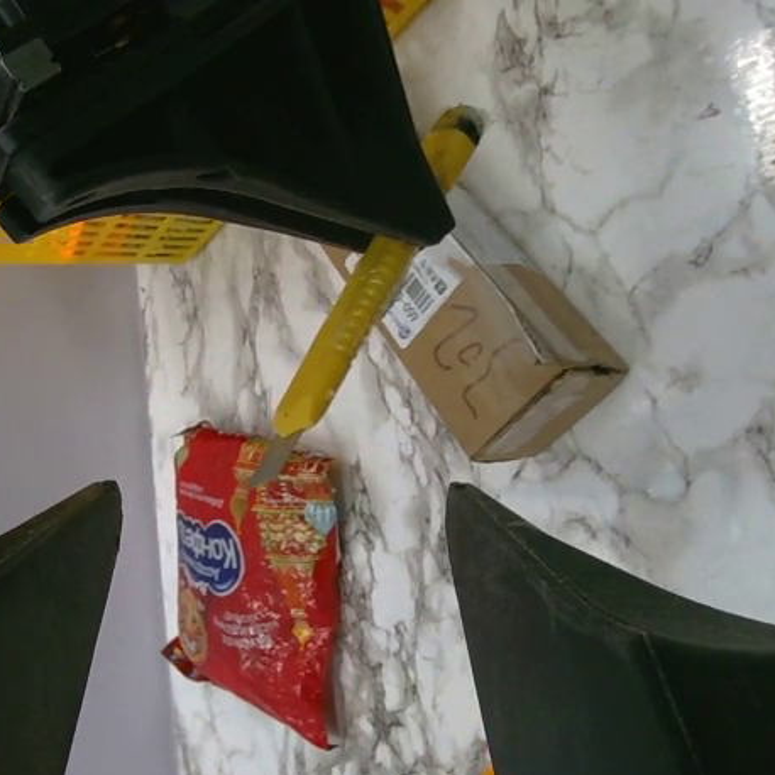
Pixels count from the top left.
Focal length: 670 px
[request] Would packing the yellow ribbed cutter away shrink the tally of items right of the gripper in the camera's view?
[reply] yes
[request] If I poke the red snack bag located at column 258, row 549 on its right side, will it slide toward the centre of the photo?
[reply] no
